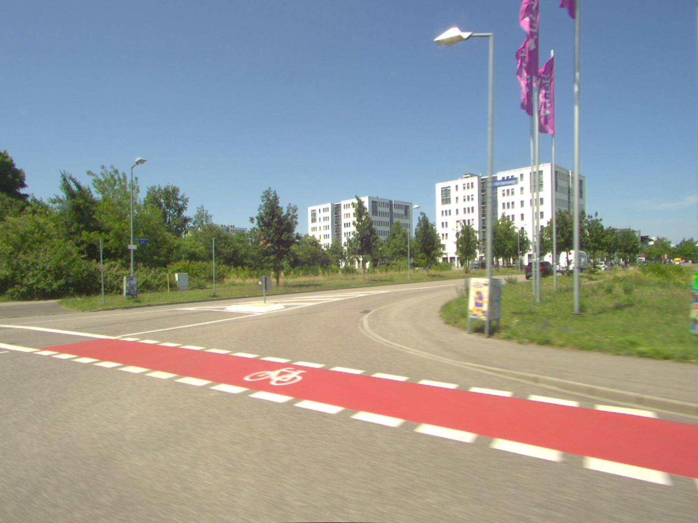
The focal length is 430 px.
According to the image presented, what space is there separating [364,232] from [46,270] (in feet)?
75.3

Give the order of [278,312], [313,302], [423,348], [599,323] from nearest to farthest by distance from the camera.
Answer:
[423,348]
[599,323]
[278,312]
[313,302]

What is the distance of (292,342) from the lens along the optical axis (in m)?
8.94

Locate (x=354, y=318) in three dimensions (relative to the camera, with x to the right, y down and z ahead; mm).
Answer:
(169, 1721, 13438)

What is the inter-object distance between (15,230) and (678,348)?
31334mm

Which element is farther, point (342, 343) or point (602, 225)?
point (602, 225)

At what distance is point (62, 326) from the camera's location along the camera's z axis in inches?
460

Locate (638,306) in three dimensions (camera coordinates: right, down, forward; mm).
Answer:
(10007, 1498, 15258)

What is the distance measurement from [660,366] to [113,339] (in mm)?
10235

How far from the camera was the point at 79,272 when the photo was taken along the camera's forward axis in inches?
942

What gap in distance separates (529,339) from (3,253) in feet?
90.8

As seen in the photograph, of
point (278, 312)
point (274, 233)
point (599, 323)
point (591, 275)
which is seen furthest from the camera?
point (591, 275)

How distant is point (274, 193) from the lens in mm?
29558

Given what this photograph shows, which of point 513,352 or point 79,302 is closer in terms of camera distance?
point 513,352

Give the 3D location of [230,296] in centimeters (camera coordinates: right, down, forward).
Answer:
(-655, 185, 2329)

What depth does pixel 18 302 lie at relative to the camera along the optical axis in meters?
20.9

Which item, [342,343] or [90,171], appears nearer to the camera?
[342,343]

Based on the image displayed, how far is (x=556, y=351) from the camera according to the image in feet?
25.9

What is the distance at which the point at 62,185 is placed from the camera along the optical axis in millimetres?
28661

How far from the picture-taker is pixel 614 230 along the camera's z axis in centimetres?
5245

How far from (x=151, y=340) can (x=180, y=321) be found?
3.64 metres

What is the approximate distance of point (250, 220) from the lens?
28910 mm

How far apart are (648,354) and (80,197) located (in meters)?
33.9
